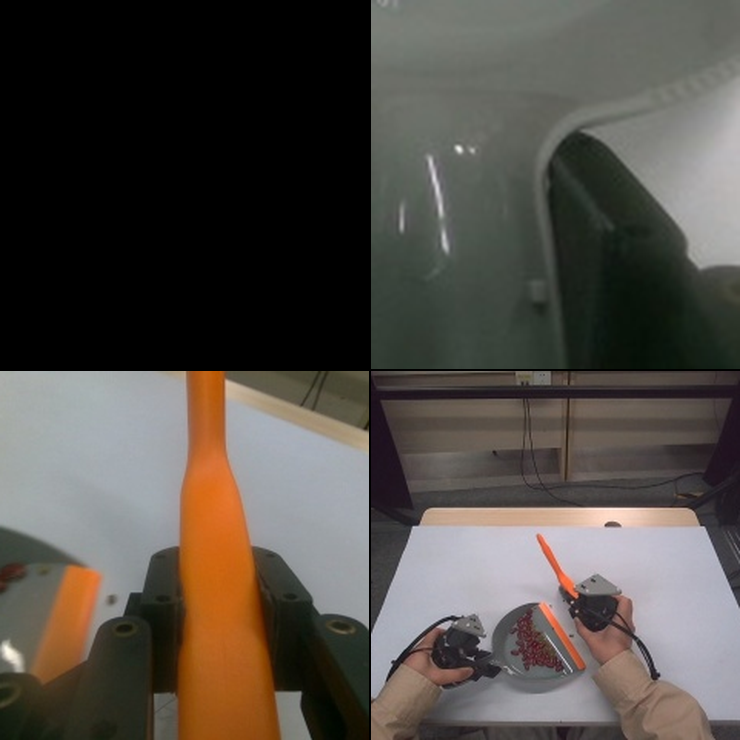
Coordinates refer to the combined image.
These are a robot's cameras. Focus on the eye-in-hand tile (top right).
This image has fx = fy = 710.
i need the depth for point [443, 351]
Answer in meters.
0.084
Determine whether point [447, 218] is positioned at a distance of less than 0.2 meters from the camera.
Yes.
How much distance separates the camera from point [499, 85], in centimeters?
10.9
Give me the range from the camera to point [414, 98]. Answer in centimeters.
9.8
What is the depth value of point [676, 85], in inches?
4.3
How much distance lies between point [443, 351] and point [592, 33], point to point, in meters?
0.064
